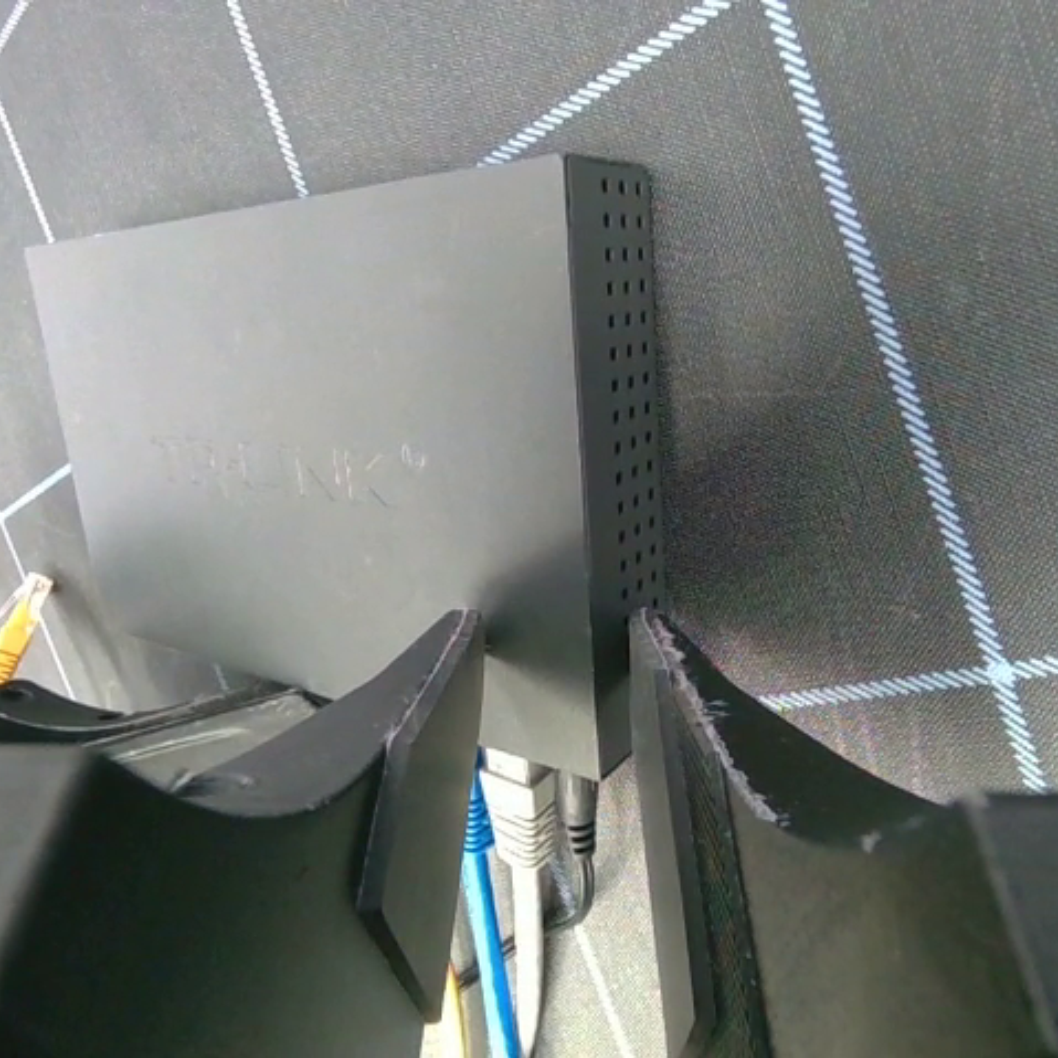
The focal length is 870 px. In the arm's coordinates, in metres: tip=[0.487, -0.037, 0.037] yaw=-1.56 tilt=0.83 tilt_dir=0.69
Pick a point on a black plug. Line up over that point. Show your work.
Black plug: at (579, 813)
Spot straight below the gripper: (552, 633)
Offset right in the picture ≈ -0.005 m (measured in the arm's xy plane; from this camera angle, the point appears right of the landing spot)
Offset up in the picture ≈ -0.046 m
Picture right, in the arm's axes = (cos(yaw), sin(yaw)) = (cos(-1.56), sin(-1.56)) = (0.011, -1.000)
Picture up, in the arm's axes = (-sin(yaw), cos(yaw)) = (1.000, 0.011)
Move = offset right · picture right + offset up · picture up = -0.005 · (0.011, -1.000) + (-0.046) · (1.000, 0.011) = (-0.046, 0.004) m
New position = tip + move = (0.487, -0.037) + (-0.046, 0.004) = (0.441, -0.033) m
Length of the move = √((-0.046)² + 0.004²) = 0.046 m
Lined up to begin with (within 0.02 m)? 0.046 ≥ 0.02, so no
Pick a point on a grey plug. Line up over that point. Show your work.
Grey plug: at (522, 807)
Spot straight below the gripper: (552, 633)
Offset right in the picture ≈ -0.014 m
Offset up in the picture ≈ -0.044 m
Picture right, in the arm's axes = (cos(yaw), sin(yaw)) = (cos(-1.56), sin(-1.56)) = (0.011, -1.000)
Picture up, in the arm's axes = (-sin(yaw), cos(yaw)) = (1.000, 0.011)
Move = offset right · picture right + offset up · picture up = -0.014 · (0.011, -1.000) + (-0.044) · (1.000, 0.011) = (-0.044, 0.014) m
New position = tip + move = (0.487, -0.037) + (-0.044, 0.014) = (0.443, -0.023) m
Length of the move = √((-0.044)² + 0.014²) = 0.046 m
Lined up to begin with (within 0.02 m)? 0.046 ≥ 0.02, so no
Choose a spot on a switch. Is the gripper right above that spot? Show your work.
Switch: at (347, 442)
Spot straight below the gripper: (552, 633)
Offset right in the picture ≈ -0.043 m
Offset up in the picture ≈ 0.030 m
Picture right, in the arm's axes = (cos(yaw), sin(yaw)) = (cos(-1.56), sin(-1.56)) = (0.011, -1.000)
Picture up, in the arm's axes = (-sin(yaw), cos(yaw)) = (1.000, 0.011)
Move = offset right · picture right + offset up · picture up = -0.043 · (0.011, -1.000) + 0.030 · (1.000, 0.011) = (0.030, 0.043) m
New position = tip + move = (0.487, -0.037) + (0.030, 0.043) = (0.517, 0.006) m
Length of the move = √(0.030² + 0.043²) = 0.052 m
Lined up (within 0.02 m)? 0.052 ≥ 0.02, so no
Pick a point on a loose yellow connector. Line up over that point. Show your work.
Loose yellow connector: at (14, 619)
Spot straight below the gripper: (552, 633)
Offset right in the picture ≈ -0.242 m
Offset up in the picture ≈ -0.053 m
Picture right, in the arm's axes = (cos(yaw), sin(yaw)) = (cos(-1.56), sin(-1.56)) = (0.011, -1.000)
Picture up, in the arm's axes = (-sin(yaw), cos(yaw)) = (1.000, 0.011)
Move = offset right · picture right + offset up · picture up = -0.242 · (0.011, -1.000) + (-0.053) · (1.000, 0.011) = (-0.056, 0.241) m
New position = tip + move = (0.487, -0.037) + (-0.056, 0.241) = (0.431, 0.204) m
Length of the move = √((-0.056)² + 0.241²) = 0.247 m
Lined up to begin with (within 0.02 m)? 0.247 ≥ 0.02, so no
